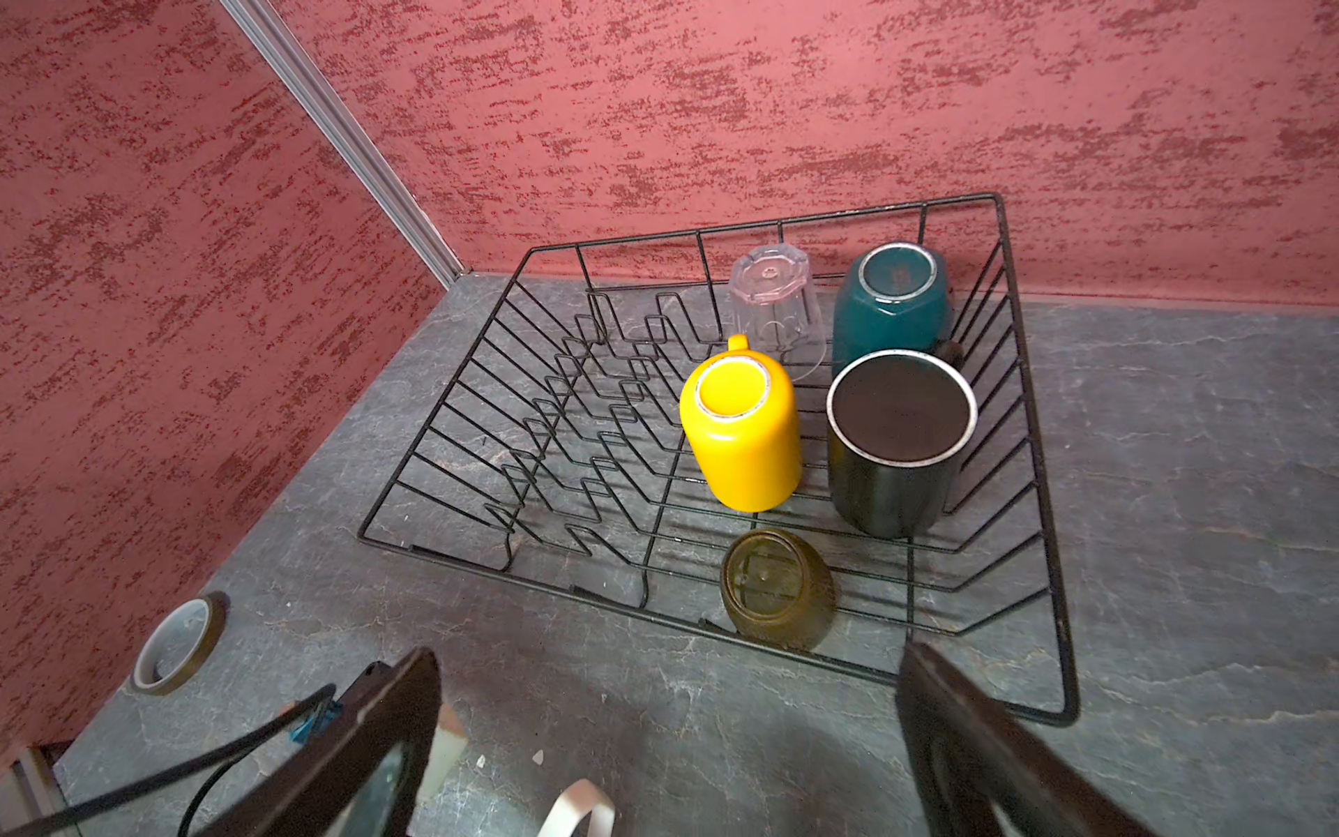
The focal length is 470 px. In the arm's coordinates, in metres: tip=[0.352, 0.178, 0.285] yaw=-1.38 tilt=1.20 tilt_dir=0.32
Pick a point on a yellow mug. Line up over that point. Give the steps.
Yellow mug: at (736, 399)
Where the gripper would land: (798, 786)
Error right in the picture ~ 0.009 m (measured parallel to the ground, though from here the point appears left of the landing spot)
Error up in the picture ~ 0.185 m
Picture right, in the arm's axes = (cos(yaw), sin(yaw)) = (cos(-1.38), sin(-1.38)) = (0.190, -0.982)
Picture up, in the arm's axes = (-sin(yaw), cos(yaw)) = (0.982, 0.190)
Move = error right * picture right + error up * picture up = 0.009 * (0.190, -0.982) + 0.185 * (0.982, 0.190) = (0.183, 0.026) m
Goal = tip + move = (0.352, 0.178) + (0.183, 0.026) = (0.535, 0.204) m
Length of the move = sqrt(0.183**2 + 0.026**2) = 0.185 m
Already lined up (within 0.02 m)? 0.185 >= 0.02, so no
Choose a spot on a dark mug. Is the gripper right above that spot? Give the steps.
Dark mug: at (899, 399)
Where the gripper would land: (798, 786)
Error right in the picture ~ 0.104 m
Error up in the picture ~ 0.161 m
Picture right, in the arm's axes = (cos(yaw), sin(yaw)) = (cos(-1.38), sin(-1.38)) = (0.190, -0.982)
Picture up, in the arm's axes = (-sin(yaw), cos(yaw)) = (0.982, 0.190)
Move = error right * picture right + error up * picture up = 0.104 * (0.190, -0.982) + 0.161 * (0.982, 0.190) = (0.178, -0.072) m
Goal = tip + move = (0.352, 0.178) + (0.178, -0.072) = (0.530, 0.106) m
Length of the move = sqrt(0.178**2 + (-0.072)**2) = 0.192 m
Lined up (within 0.02 m)? 0.192 >= 0.02, so no
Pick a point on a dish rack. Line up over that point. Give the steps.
Dish rack: at (546, 483)
Where the gripper would land: (798, 786)
Error right in the picture ~ -0.208 m
Error up in the picture ~ 0.242 m
Picture right, in the arm's axes = (cos(yaw), sin(yaw)) = (cos(-1.38), sin(-1.38)) = (0.190, -0.982)
Picture up, in the arm's axes = (-sin(yaw), cos(yaw)) = (0.982, 0.190)
Move = error right * picture right + error up * picture up = -0.208 * (0.190, -0.982) + 0.242 * (0.982, 0.190) = (0.198, 0.250) m
Goal = tip + move = (0.352, 0.178) + (0.198, 0.250) = (0.550, 0.428) m
Length of the move = sqrt(0.198**2 + 0.250**2) = 0.319 m
Already lined up (within 0.02 m)? 0.319 >= 0.02, so no
